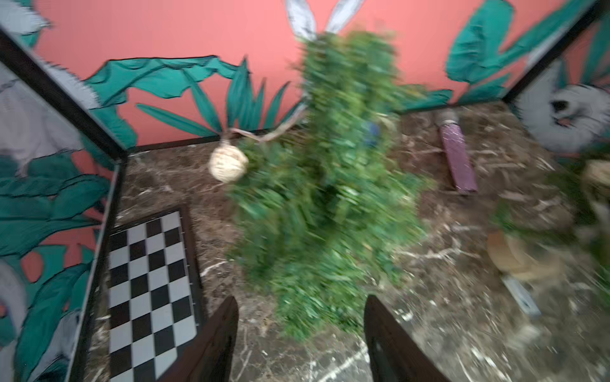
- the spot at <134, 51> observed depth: 40.2cm.
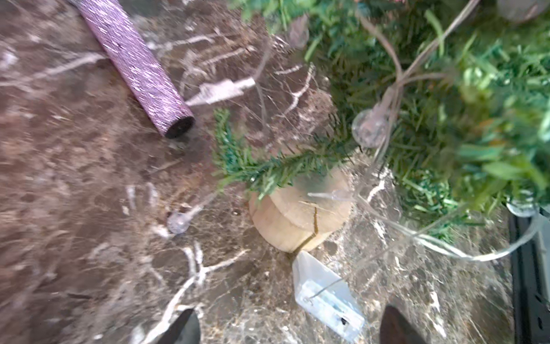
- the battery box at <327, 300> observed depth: 22.8cm.
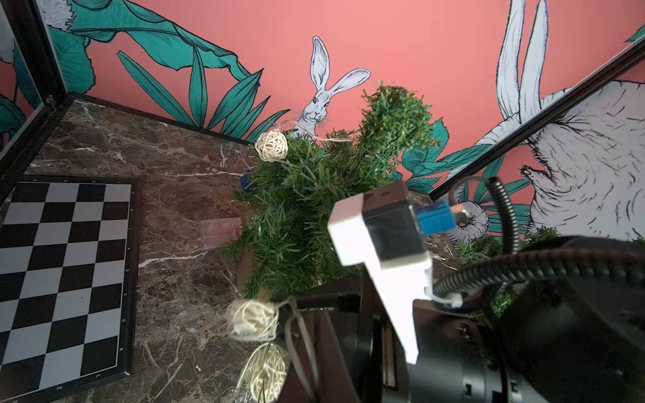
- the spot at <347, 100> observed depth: 60.1cm.
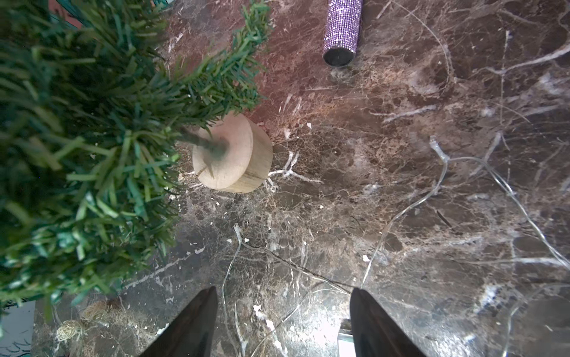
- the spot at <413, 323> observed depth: 18.5cm.
